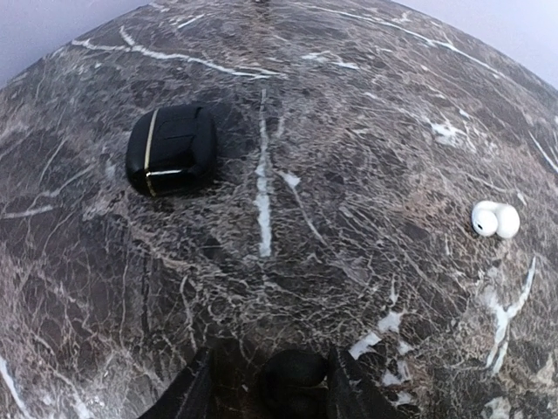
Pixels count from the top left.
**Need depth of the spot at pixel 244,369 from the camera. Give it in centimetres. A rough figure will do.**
The camera is 10cm from the spot at pixel 244,369.

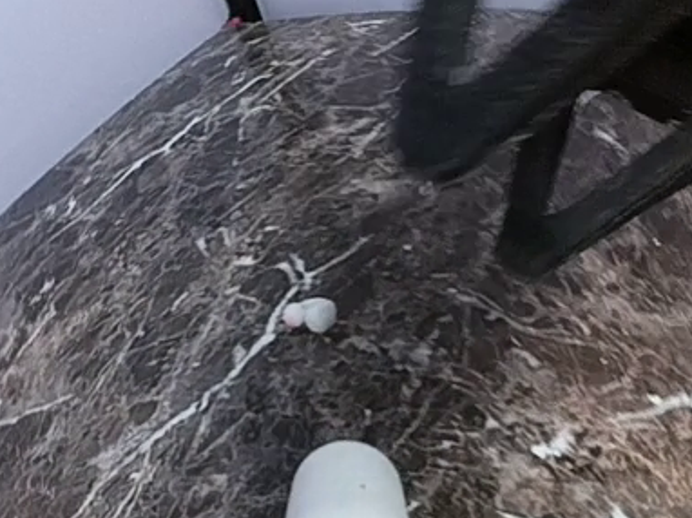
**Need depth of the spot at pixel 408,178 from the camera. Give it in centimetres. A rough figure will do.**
The camera is 40cm from the spot at pixel 408,178.

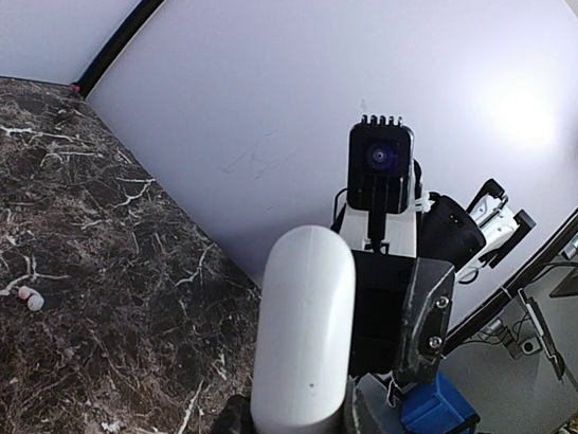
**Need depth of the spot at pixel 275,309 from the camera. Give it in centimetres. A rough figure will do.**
The camera is 8cm from the spot at pixel 275,309.

